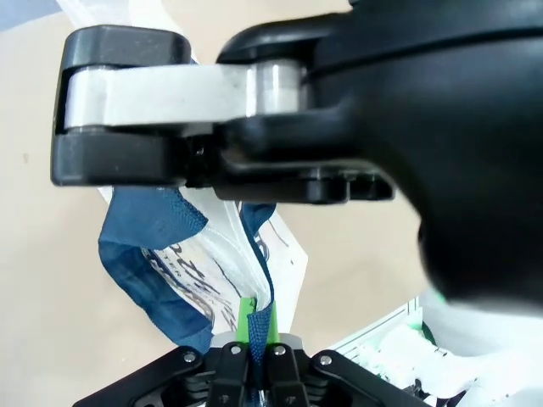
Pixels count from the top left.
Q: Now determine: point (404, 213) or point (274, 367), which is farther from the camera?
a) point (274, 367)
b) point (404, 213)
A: b) point (404, 213)
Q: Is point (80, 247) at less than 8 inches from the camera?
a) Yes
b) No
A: b) No
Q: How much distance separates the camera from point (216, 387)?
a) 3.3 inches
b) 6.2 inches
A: a) 3.3 inches
